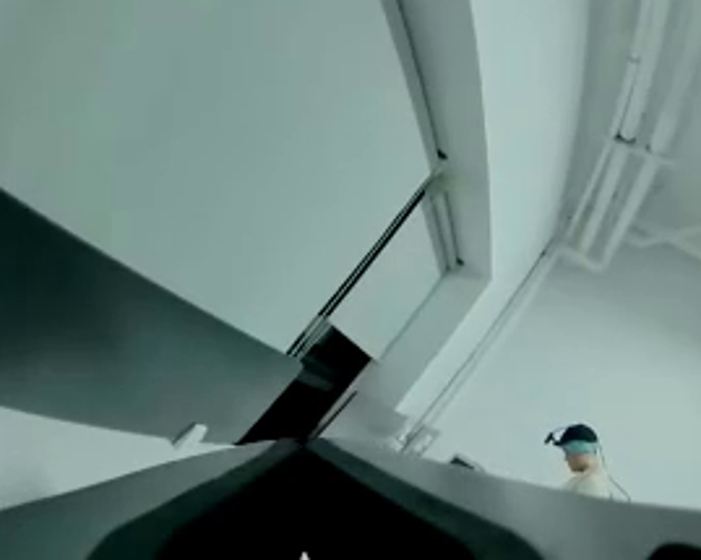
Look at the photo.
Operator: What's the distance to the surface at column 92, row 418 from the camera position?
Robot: About 48.8 centimetres
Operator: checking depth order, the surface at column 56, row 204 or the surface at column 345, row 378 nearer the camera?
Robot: The surface at column 56, row 204
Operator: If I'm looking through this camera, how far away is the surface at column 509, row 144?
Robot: About 119.8 centimetres
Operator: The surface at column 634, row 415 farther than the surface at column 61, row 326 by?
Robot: About 215.8 centimetres
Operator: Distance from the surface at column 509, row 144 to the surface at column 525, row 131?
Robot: About 13.6 centimetres
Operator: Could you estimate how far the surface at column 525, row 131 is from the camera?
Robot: About 126.6 centimetres
